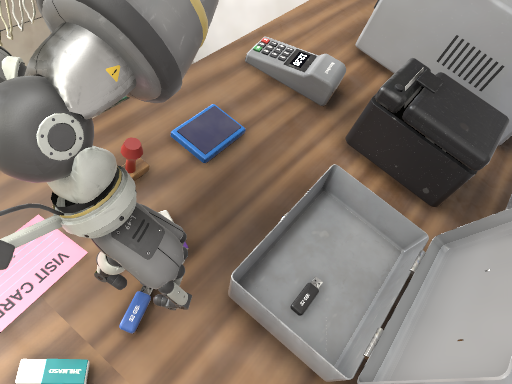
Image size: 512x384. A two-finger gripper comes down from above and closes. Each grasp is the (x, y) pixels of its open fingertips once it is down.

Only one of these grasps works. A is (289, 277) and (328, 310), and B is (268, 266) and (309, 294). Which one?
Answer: A

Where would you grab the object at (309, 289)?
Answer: [[294, 284], [320, 306]]

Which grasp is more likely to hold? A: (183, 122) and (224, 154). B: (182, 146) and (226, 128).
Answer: A

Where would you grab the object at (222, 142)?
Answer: [[187, 116], [231, 151]]

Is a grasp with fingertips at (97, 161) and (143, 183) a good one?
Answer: No

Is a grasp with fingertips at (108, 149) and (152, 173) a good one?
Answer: Yes

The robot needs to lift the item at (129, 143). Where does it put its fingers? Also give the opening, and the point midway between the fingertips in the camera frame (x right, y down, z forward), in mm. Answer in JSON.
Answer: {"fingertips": [[111, 158], [150, 162]], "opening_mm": 48, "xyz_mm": [-159, -40, 545]}

